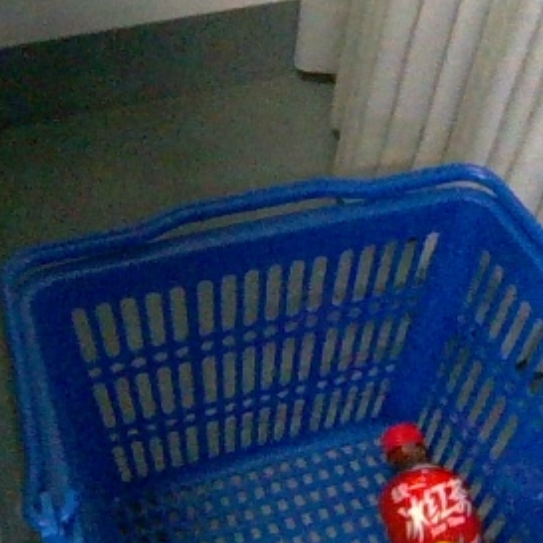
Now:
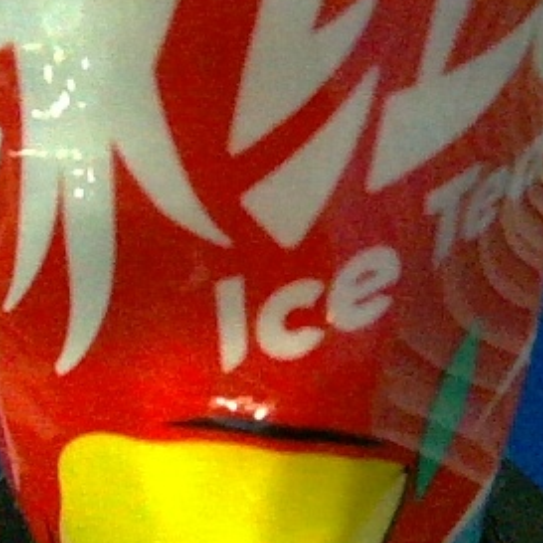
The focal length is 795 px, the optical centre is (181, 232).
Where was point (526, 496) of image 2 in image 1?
on the gripper
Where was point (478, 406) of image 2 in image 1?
moved
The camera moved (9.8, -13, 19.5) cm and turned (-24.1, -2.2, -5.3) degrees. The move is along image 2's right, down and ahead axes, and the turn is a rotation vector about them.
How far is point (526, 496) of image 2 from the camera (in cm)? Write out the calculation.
In image 1: it moves with the camera, so can't triangulate
Depth ~ 7.6 cm
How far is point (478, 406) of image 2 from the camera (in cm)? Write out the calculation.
In image 1: it moved, so can't triangulate
Depth ~ 6.5 cm
